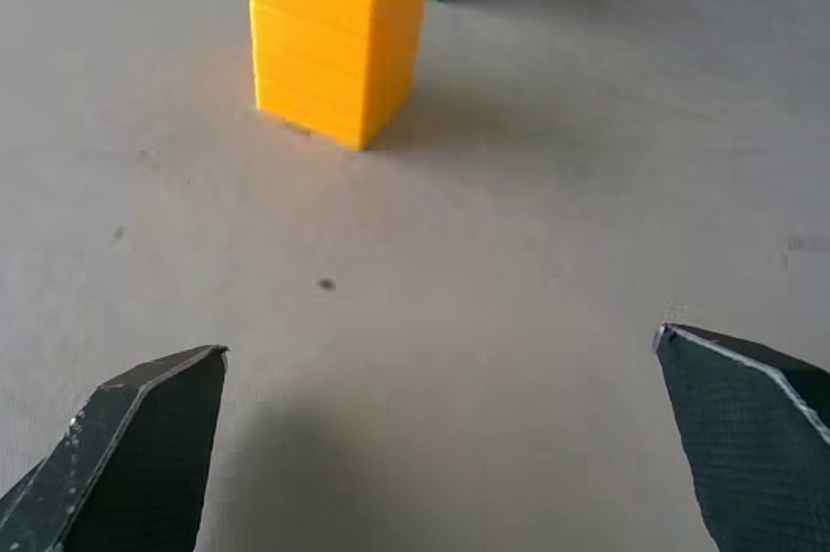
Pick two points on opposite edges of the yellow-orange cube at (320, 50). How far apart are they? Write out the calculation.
Physical span ≈ 4.2 cm
Opposite edges: (253, 50), (418, 50)
Apparent span = 418 - 253 = 165 px
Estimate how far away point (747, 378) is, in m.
0.078
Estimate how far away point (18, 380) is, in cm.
11.0
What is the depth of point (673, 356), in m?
0.097
